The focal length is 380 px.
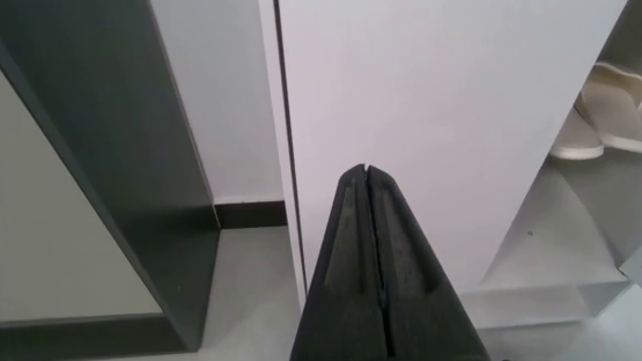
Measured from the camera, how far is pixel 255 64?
56.8 centimetres

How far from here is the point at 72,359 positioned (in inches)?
24.21

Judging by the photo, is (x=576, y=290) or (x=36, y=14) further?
(x=576, y=290)

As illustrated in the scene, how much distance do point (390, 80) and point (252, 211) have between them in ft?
1.807

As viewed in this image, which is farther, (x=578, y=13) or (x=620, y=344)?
(x=620, y=344)

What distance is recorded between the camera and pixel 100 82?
0.382 m

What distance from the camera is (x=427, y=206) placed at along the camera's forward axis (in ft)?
1.279

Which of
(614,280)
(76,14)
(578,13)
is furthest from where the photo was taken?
(614,280)

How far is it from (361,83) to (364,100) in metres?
0.015

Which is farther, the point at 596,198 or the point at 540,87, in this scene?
the point at 596,198

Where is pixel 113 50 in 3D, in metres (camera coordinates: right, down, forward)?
(-0.215, -0.135, 0.412)

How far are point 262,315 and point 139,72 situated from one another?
0.433m

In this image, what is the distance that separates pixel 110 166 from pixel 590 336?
29.68 inches

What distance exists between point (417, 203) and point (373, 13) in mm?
199

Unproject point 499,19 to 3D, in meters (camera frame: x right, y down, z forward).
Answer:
(0.120, -0.109, 0.258)

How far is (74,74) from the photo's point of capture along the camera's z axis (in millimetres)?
345

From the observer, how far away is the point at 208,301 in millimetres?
694

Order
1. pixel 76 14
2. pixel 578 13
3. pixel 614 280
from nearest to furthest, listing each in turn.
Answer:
1. pixel 578 13
2. pixel 76 14
3. pixel 614 280

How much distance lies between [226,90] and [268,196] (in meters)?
0.237

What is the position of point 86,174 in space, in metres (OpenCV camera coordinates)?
(-0.209, -0.005, 0.350)

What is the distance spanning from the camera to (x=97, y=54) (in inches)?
15.05

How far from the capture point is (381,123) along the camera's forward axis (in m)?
0.311

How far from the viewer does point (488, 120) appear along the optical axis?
31.8 centimetres
